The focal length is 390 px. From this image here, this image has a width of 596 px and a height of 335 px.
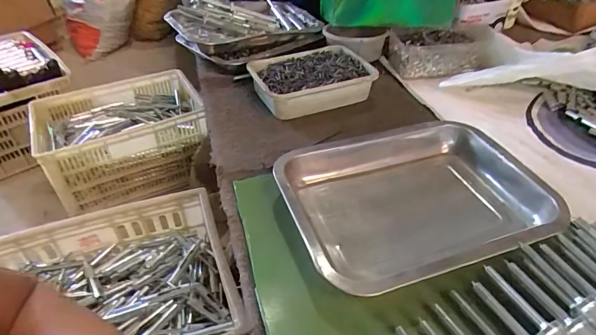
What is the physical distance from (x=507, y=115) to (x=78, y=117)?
1.154m

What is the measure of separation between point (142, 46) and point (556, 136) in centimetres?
184.5

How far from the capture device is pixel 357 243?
1.264ft

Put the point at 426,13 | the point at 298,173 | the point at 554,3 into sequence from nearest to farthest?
1. the point at 298,173
2. the point at 426,13
3. the point at 554,3

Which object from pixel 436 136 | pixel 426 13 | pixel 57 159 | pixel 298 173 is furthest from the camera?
pixel 57 159

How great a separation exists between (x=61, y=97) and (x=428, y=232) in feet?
3.802

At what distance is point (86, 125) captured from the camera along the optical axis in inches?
46.28

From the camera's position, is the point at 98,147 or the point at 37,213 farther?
the point at 37,213

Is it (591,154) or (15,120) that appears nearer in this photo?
(591,154)

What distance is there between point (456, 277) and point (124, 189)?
1.035 metres

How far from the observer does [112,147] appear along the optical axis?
3.524ft

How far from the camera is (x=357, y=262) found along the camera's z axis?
1.212ft

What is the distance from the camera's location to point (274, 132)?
1.759ft

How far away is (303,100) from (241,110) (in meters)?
0.099

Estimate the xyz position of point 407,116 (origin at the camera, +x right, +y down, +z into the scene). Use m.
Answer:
(0.164, -0.077, 0.586)

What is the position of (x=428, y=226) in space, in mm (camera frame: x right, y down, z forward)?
(136, 61, 405)

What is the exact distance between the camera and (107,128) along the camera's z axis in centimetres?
115.0

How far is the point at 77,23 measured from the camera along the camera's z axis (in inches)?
72.40

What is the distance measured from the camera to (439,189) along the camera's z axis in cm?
44.3

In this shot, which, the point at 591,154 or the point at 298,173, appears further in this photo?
the point at 591,154

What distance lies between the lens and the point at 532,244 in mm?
346

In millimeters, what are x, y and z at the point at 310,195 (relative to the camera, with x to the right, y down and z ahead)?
(14, 31, 430)

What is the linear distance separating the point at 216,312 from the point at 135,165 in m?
0.589
